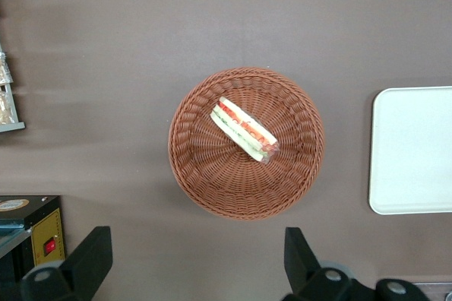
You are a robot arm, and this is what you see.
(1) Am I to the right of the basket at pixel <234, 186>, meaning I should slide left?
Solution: No
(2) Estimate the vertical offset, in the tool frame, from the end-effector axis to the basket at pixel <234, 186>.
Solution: Down by 4.8in
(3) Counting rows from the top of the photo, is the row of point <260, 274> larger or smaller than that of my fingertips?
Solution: Larger
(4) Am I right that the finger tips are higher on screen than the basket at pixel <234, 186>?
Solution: No
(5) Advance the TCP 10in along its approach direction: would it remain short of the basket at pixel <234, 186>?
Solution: Yes
